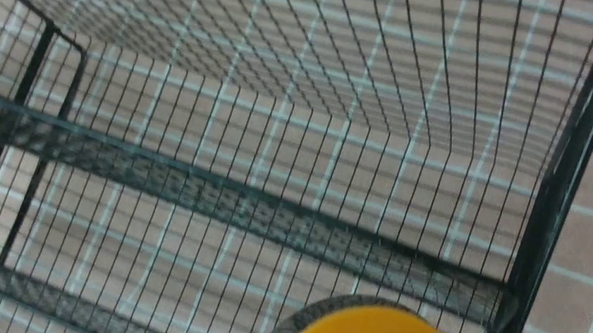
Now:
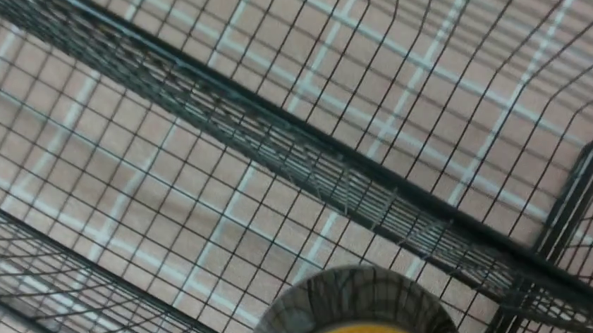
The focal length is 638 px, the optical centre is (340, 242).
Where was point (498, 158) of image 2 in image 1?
[485, 221]
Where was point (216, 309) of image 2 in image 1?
out of view
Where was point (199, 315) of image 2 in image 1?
out of view
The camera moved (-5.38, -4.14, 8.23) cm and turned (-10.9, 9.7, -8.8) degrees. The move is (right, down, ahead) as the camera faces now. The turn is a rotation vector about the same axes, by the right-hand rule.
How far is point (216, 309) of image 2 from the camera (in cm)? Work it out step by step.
In image 1: out of view, so can't triangulate
Estimated depth: about 33.0 cm
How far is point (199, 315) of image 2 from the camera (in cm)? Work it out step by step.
In image 1: out of view, so can't triangulate
Estimated depth: about 32.9 cm
